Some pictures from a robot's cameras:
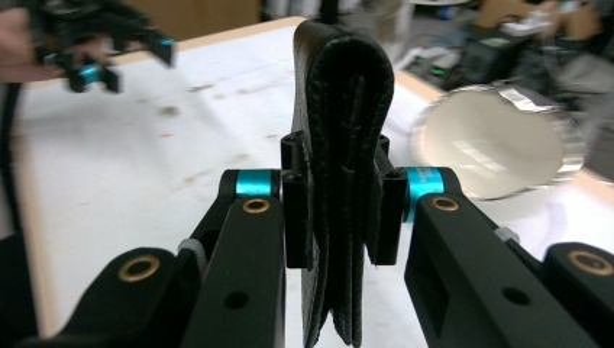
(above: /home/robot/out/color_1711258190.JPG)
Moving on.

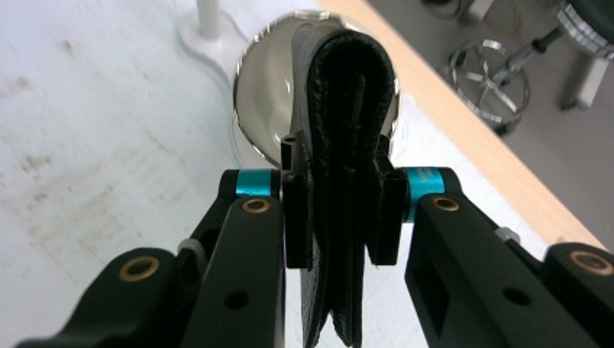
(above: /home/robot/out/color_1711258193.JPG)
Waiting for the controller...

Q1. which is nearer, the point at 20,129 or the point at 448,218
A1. The point at 448,218 is closer to the camera.

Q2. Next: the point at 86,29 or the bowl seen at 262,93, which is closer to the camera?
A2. The bowl seen at 262,93 is closer to the camera.

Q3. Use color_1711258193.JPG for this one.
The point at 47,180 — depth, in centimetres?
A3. About 26.1 cm from the camera.

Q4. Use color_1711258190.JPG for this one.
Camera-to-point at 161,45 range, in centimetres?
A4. I'd say 34.4 cm.

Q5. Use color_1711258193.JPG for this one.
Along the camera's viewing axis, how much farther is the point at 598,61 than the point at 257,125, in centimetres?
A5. It's 118.7 cm deeper.

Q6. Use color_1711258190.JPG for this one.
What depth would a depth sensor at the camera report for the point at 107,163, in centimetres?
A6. The camera is 36.8 cm from the point at 107,163.

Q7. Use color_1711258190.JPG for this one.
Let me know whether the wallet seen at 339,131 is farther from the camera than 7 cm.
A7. yep

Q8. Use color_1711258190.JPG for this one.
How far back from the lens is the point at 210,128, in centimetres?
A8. 42.1 cm.

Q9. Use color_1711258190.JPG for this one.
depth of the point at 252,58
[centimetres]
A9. Its depth is about 56.7 cm.

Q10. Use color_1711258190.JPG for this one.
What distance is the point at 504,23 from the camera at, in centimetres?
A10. Somewhere near 148.3 cm.

